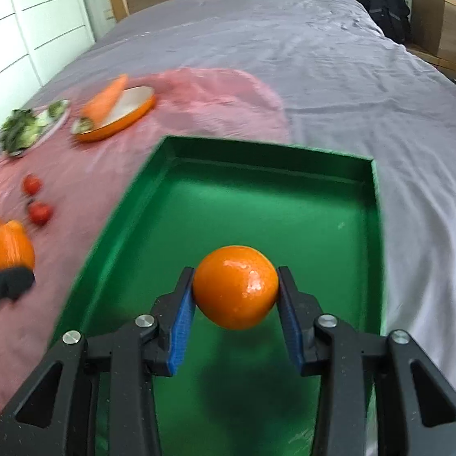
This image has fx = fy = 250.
Can I get the width of the smooth orange at [234, 281]? Use a full sentence.
Answer:
Edge to edge, the smooth orange at [234, 281] spans 3.5 centimeters.
Please compute the straight-line distance between the red fruit at [39, 211] and the green tray at [237, 403]. Use a full sentence.
Answer:
The actual distance between the red fruit at [39, 211] and the green tray at [237, 403] is close to 29.8 centimeters.
